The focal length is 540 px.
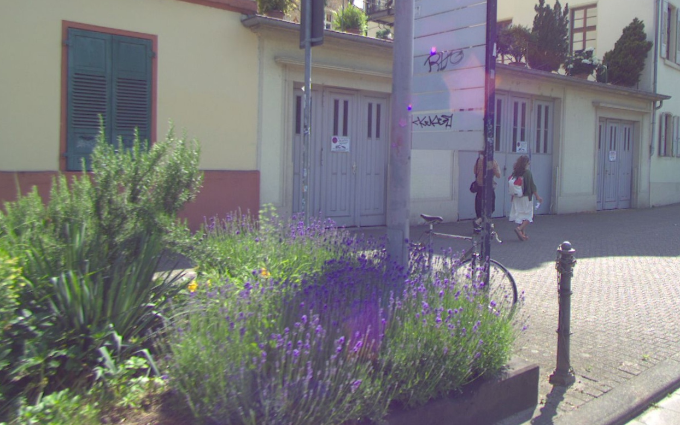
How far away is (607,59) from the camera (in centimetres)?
1713

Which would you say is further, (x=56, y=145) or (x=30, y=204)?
(x=56, y=145)

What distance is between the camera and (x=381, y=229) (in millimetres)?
11120

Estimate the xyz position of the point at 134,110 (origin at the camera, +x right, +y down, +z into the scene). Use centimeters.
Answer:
(-315, -153, 850)

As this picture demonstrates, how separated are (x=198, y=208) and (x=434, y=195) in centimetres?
537

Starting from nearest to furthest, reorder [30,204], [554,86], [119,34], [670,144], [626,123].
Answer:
[30,204] → [119,34] → [554,86] → [626,123] → [670,144]

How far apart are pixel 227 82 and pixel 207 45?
26.1 inches

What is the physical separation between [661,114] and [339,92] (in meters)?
13.1

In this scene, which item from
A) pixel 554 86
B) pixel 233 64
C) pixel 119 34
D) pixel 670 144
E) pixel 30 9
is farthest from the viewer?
pixel 670 144

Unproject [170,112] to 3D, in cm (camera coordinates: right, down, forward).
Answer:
(-271, -156, 886)

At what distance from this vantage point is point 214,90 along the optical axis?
921cm

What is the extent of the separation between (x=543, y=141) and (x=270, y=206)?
8.32 m

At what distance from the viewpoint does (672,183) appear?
18801 mm

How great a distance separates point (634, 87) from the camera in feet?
57.0

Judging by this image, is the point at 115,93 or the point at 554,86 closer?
the point at 115,93

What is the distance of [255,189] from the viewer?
974 cm

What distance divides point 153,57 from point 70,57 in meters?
1.17

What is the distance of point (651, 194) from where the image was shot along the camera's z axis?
17.4 metres

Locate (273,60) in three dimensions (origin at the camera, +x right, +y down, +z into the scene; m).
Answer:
(-1.20, -2.65, 9.74)

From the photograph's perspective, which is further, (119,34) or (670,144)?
(670,144)

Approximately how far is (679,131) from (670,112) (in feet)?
3.60

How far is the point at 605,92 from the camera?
15473mm

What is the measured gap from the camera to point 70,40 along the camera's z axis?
7.85m
